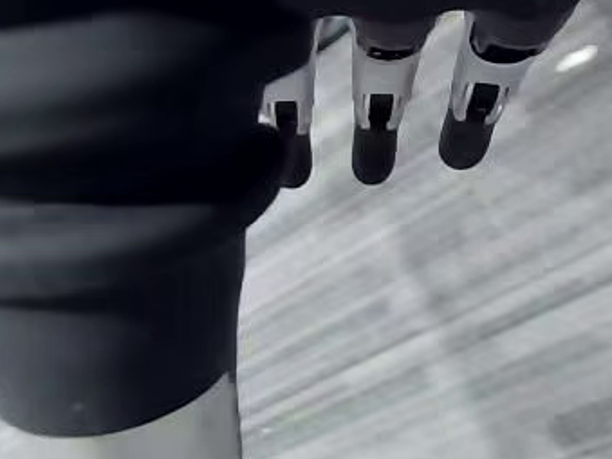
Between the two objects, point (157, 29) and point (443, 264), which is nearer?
point (157, 29)

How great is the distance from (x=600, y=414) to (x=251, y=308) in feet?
1.574

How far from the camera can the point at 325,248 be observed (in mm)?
792

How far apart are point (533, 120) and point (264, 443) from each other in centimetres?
56.2

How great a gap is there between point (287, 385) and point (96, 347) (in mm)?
735

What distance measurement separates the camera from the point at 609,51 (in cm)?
67.9

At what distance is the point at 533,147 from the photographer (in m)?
0.688

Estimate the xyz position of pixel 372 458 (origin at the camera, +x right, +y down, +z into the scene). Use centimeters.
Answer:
(8.5, 29.1, 67.2)

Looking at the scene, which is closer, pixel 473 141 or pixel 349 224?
pixel 473 141

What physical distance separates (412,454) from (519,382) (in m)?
0.156

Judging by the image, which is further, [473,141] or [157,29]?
[473,141]

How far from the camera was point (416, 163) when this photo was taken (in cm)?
76.1

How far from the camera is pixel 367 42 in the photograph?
12.8cm

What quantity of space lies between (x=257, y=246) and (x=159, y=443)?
795 millimetres

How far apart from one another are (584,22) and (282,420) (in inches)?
25.66

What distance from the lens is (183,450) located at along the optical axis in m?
0.062

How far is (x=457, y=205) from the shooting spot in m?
0.715

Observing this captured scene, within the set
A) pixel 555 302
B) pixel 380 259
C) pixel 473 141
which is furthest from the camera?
pixel 380 259

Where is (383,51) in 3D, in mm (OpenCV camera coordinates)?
(19, -44, 138)

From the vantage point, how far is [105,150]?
47 mm

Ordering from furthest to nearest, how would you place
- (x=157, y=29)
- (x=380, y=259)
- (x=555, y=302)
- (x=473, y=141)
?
(x=380, y=259) → (x=555, y=302) → (x=473, y=141) → (x=157, y=29)

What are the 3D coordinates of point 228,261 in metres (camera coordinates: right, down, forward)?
(-0.009, 0.004, 0.061)

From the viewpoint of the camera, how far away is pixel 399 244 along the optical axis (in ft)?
2.418
